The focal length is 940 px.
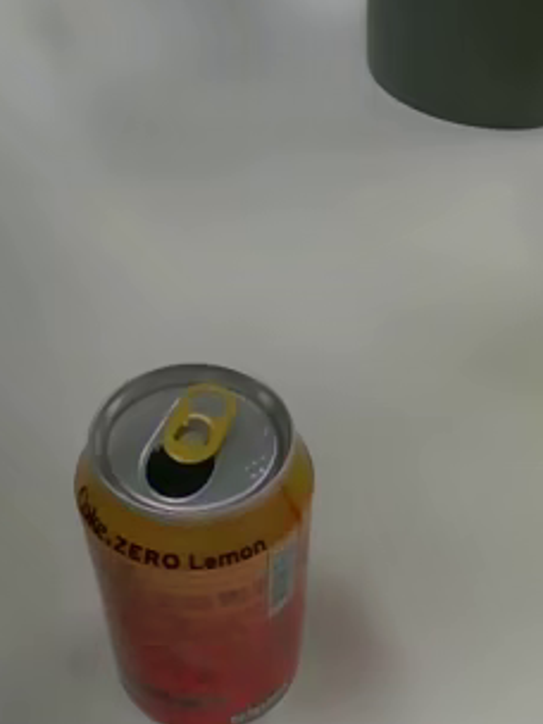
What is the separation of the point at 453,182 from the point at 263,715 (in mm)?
358

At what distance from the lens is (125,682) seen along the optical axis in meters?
0.314

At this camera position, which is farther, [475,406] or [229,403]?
[475,406]

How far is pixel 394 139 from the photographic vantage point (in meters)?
0.603

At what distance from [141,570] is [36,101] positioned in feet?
1.457

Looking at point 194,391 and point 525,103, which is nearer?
point 194,391

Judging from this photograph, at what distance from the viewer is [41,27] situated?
68.4 centimetres

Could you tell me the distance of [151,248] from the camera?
20.14 inches

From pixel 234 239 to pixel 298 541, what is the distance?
0.291 m

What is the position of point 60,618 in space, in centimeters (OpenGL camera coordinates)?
(-7.9, -9.5, -34.3)

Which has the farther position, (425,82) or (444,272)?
(425,82)

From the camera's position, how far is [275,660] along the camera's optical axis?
0.950 ft

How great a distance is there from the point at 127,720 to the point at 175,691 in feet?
0.131

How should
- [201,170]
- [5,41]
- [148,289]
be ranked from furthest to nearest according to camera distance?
[5,41] > [201,170] > [148,289]

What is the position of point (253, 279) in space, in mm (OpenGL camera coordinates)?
(-9, 41, -498)

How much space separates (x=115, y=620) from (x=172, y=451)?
0.064 metres

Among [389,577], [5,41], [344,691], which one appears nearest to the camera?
[344,691]

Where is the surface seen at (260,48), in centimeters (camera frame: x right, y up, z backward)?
(-0.7, 21.3, -68.1)

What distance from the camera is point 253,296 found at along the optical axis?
0.488m

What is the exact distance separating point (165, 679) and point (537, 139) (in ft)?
1.471

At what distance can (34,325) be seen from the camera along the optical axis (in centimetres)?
46.3

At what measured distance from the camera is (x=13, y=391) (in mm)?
429

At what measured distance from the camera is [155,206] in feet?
1.775
